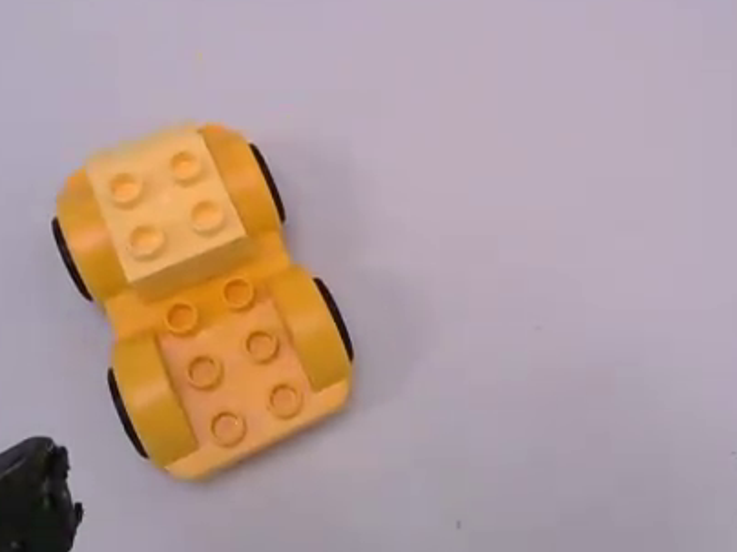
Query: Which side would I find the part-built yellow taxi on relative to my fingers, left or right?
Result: left
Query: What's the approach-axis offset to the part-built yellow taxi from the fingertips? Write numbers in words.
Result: nine centimetres
